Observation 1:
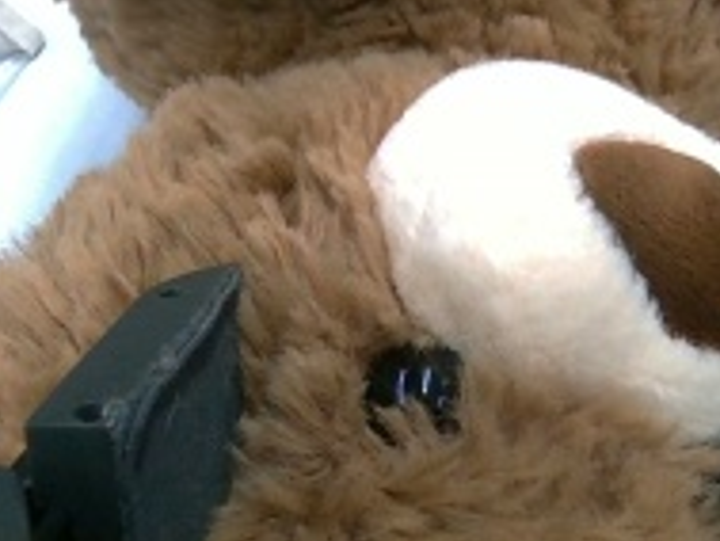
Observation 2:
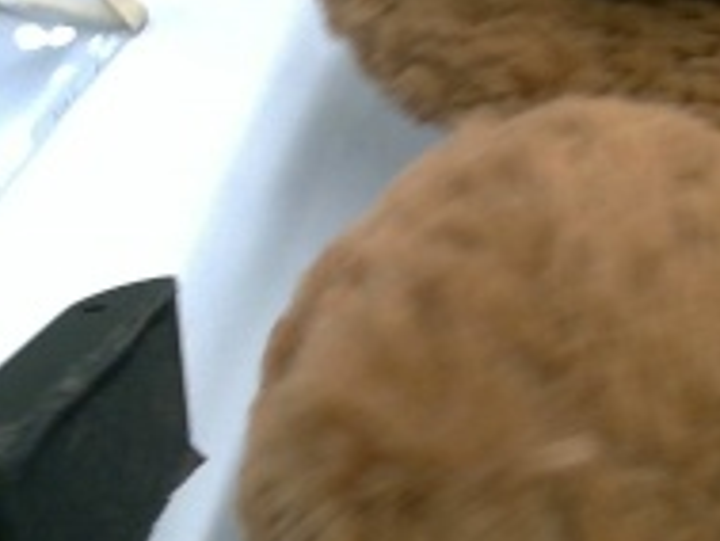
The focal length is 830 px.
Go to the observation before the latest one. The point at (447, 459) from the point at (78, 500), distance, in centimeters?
3.5 cm.

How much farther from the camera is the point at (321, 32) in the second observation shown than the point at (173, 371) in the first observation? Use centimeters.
23.8 cm.

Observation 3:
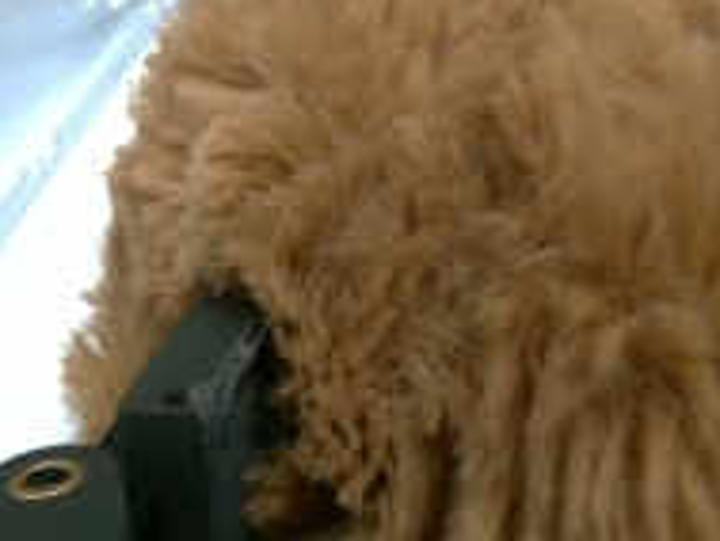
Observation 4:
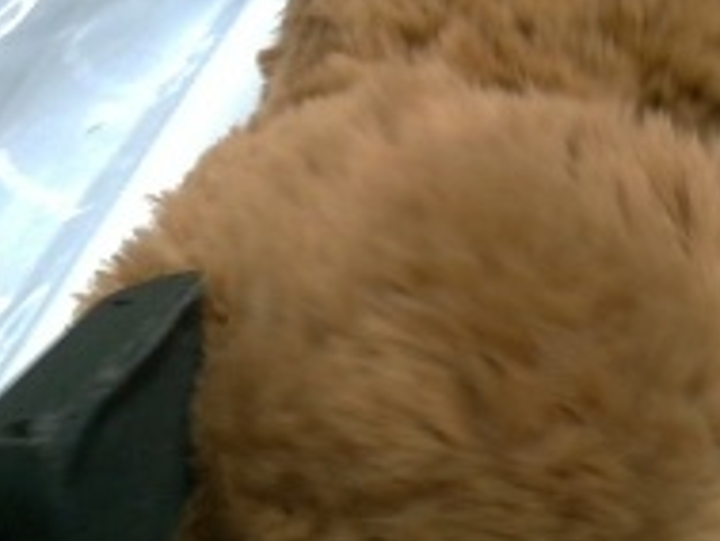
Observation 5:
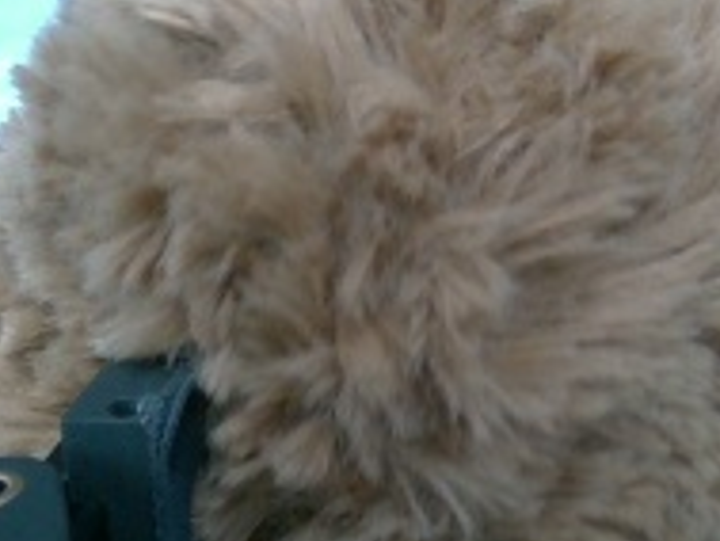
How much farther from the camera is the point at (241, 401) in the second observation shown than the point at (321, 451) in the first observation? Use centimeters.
13.5 cm.

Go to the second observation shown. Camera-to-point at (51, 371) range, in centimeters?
7.4 cm.

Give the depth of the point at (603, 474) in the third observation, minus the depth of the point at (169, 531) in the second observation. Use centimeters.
-13.7 cm.

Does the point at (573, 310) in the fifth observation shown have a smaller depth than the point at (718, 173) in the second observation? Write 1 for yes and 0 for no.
1

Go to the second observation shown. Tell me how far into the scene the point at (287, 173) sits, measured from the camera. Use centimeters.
27.2 cm.

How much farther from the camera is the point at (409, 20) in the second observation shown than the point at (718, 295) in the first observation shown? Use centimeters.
9.5 cm.

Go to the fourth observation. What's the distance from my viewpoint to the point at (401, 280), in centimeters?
8.6 cm.

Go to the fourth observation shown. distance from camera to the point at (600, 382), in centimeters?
7.9 cm.

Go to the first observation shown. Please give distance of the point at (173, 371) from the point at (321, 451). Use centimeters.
2.0 cm.

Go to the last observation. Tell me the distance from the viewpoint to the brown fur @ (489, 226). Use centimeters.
7.4 cm.

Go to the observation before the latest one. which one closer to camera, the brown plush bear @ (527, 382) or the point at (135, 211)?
The brown plush bear @ (527, 382).

